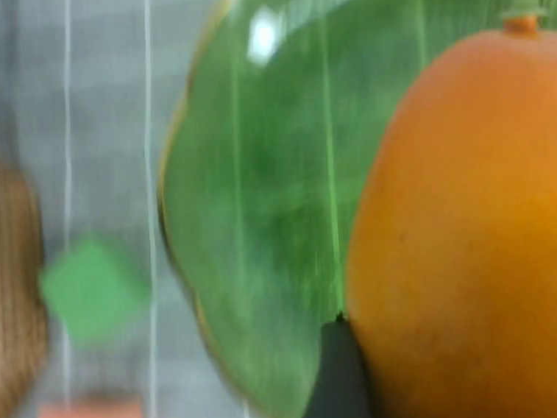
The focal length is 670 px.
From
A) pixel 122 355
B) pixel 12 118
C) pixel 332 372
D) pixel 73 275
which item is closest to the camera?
pixel 332 372

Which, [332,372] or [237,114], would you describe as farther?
[237,114]

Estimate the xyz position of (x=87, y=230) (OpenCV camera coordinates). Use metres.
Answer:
(-0.102, 0.012, 0.353)

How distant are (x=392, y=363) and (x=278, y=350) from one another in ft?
0.73

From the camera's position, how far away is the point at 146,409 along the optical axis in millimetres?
331

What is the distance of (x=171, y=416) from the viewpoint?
0.33 metres

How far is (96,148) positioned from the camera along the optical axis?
36.0 cm

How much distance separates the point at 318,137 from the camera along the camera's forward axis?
33.2 cm

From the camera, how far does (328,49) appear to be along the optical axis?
0.33 meters

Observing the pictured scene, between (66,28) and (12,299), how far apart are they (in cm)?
15.6

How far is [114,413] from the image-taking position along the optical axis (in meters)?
0.30

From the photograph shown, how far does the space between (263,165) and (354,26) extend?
8.0 centimetres

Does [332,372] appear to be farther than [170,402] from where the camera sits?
No

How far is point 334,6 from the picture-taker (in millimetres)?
321

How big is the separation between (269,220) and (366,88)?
0.08 m

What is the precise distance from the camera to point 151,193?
1.143 ft

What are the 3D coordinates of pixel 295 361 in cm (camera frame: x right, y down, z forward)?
(0.8, 7.2, 31.5)

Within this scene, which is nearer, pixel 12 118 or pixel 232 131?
pixel 232 131

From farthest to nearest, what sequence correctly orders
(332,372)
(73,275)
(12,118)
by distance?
(12,118) > (73,275) > (332,372)

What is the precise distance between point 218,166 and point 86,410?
12.8cm

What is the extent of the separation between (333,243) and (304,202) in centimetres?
2.4

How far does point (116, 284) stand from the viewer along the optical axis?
309 millimetres

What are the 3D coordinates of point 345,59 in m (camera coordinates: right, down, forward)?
(0.033, -0.074, 0.332)
